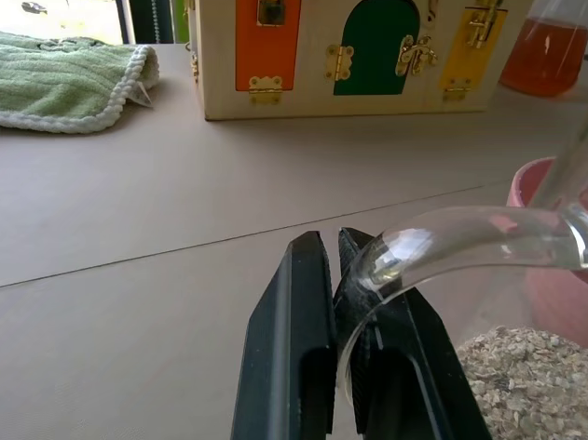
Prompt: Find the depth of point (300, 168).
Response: ~26.9 centimetres

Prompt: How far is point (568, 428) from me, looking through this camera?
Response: ~12.0 centimetres

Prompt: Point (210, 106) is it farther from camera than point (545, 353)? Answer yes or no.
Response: Yes

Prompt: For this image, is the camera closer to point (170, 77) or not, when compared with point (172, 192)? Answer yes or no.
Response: No

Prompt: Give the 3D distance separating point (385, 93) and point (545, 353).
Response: ~26.2 centimetres

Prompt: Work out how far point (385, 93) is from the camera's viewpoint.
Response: ~33.9 centimetres

